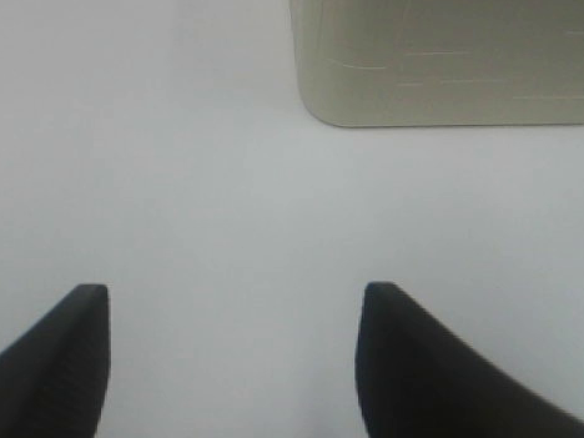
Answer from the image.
Question: The gripper should point straight at the beige basket at column 458, row 14. How far must it move in each in-plane direction in metres? Roughly is fine. Answer in a sentence.
Answer: Go 0.12 meters to the right and 0.03 meters up.

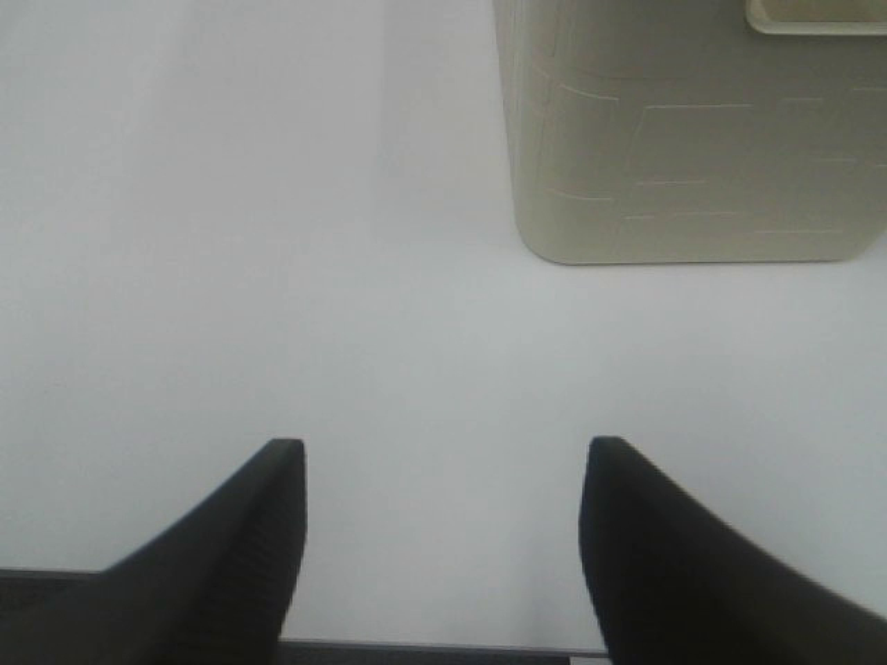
Question: The gripper should point straight at the beige basket at column 693, row 139. How far must it move in each in-plane direction in metres? Roughly is fine. Answer in a sentence.
Answer: Go 0.12 meters to the right and 0.03 meters up.

